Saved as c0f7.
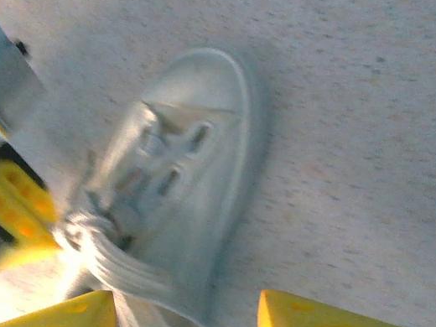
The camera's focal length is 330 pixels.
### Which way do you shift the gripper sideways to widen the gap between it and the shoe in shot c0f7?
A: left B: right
B

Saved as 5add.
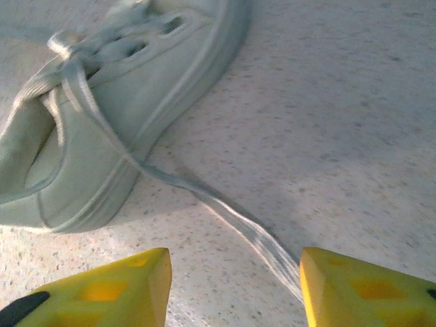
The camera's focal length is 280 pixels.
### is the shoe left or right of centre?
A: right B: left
B

